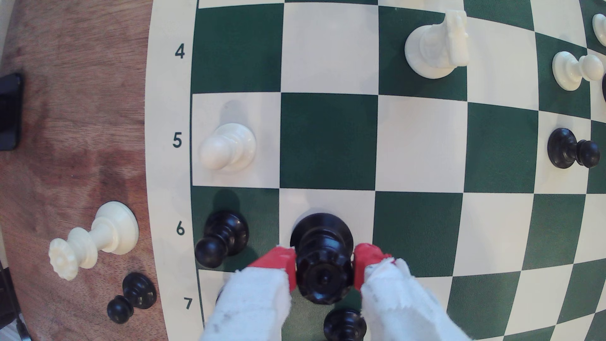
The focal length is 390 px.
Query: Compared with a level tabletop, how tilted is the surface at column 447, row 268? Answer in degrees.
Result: 0°
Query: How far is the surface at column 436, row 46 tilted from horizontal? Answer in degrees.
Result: 75°
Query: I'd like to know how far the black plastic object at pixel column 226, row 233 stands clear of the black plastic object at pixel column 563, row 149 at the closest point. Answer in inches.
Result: 5.2 inches
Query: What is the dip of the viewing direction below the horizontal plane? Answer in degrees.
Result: 81°
